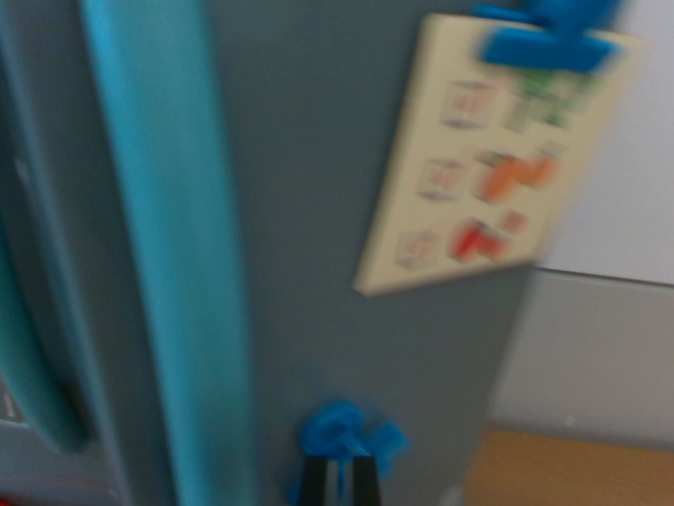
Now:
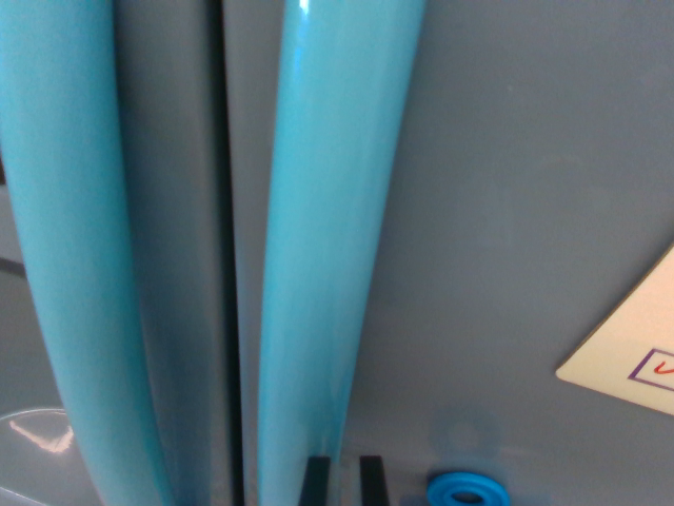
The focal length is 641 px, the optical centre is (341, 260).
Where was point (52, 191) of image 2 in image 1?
out of view
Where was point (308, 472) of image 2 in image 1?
on the gripper
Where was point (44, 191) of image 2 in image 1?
out of view
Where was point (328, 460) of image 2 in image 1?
on the gripper
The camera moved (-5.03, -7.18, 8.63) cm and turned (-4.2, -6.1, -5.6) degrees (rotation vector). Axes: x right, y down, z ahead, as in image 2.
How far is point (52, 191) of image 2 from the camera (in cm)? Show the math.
In image 1: out of view, so can't triangulate
Depth by eye ≈ 12.9 cm
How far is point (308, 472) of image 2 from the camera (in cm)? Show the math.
In image 1: it moves with the camera, so can't triangulate
Depth by eye ≈ 13.6 cm
